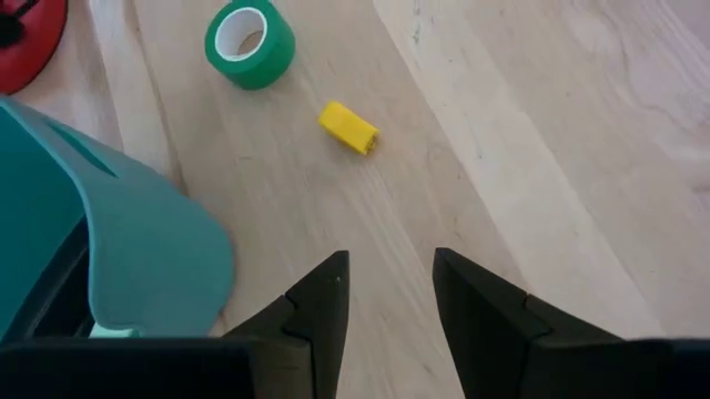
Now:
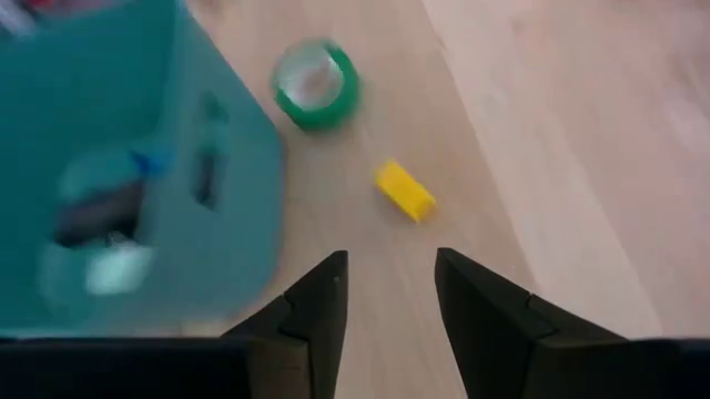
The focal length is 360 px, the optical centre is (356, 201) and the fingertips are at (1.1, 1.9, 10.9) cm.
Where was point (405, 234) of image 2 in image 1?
[356, 170]
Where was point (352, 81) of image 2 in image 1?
[283, 31]
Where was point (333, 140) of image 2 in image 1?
[274, 93]
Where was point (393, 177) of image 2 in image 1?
[337, 117]
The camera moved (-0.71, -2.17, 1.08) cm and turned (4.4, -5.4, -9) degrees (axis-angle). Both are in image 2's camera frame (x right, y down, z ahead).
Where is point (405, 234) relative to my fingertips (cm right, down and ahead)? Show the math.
Match in image 1: (356, 170)
Lens distortion: small
Without the rotation = (356, 170) rotated by (-4.4, 5.4, 9) degrees = (393, 201)
Parallax in y = 201 - 234 = -33 px
Pixels from centre = 201 - 201 = 0 px
Depth = (focal length * move down - pixels from centre * move ahead) / parallax = (360 * (-2.17) - 0 * 1.08) / (-33) = (-781.2 - 0) / (-33) = -781.2 / (-33) = 23.7 cm
Right of the camera = (x - centre x) * depth / focal length = (405 - 356) * 23.7 / 360 = 3.2 cm
Down from the camera = (y - centre y) * depth / focal length = (234 - 201) * 23.7 / 360 = 2.2 cm
Offset = (right, down, depth) - fingertips = (3.2, 2.2, 23.7) - (1.1, 1.9, 10.9) = (2.1, 0.3, 12.8) cm
Is that point where the fingertips would close? no
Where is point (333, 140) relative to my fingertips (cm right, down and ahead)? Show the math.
Match in image 1: (274, 93)
Lens distortion: small
Without the rotation = (274, 93) rotated by (-4.4, 5.4, 9) degrees = (325, 115)
Parallax in y = 115 - 140 = -25 px
Pixels from centre = 115 - 201 = -86 px
Depth = (focal length * move down - pixels from centre * move ahead) / parallax = (360 * (-2.17) - (-86) * 1.08) / (-25) = (-781.2 - (-92.88)) / (-25) = -688.32 / (-25) = 27.5 cm
Right of the camera = (x - centre x) * depth / focal length = (333 - 356) * 27.5 / 360 = -1.8 cm
Down from the camera = (y - centre y) * depth / focal length = (140 - 201) * 27.5 / 360 = -4.7 cm
Offset = (right, down, depth) - fingertips = (-1.8, -4.7, 27.5) - (1.1, 1.9, 10.9) = (-2.9, -6.6, 16.6) cm
Is that point where the fingertips would close? no
